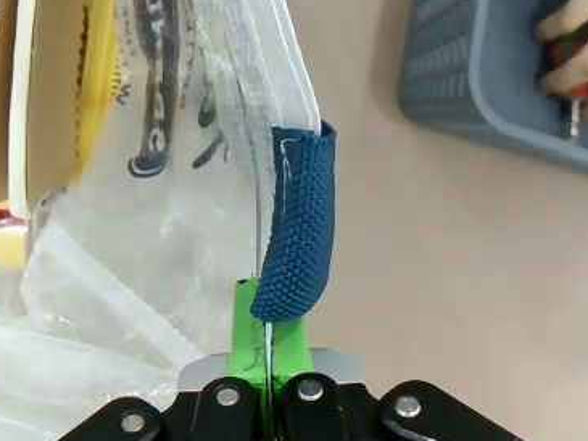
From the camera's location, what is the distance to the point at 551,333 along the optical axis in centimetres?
40.1

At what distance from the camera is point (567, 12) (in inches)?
12.32

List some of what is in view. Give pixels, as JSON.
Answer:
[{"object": "navy strap", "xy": [295, 224]}]

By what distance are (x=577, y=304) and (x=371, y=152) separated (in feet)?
0.663

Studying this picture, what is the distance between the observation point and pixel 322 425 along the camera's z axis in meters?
0.095

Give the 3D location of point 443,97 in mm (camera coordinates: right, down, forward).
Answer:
(74, -59, 275)

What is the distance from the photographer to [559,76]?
13.23 inches

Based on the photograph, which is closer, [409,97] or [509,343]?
[409,97]

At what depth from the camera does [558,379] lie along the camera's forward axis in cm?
40.8

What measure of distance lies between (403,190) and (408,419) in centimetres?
27.9

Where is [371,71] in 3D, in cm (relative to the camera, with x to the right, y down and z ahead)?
(5.0, -9.2, 35.4)

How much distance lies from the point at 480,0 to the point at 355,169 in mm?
150

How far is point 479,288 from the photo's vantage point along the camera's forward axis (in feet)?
1.263

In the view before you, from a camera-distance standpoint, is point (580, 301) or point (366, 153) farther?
point (580, 301)

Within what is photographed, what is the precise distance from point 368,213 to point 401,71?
91 mm

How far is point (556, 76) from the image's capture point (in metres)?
0.340

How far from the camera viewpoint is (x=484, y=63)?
365 millimetres
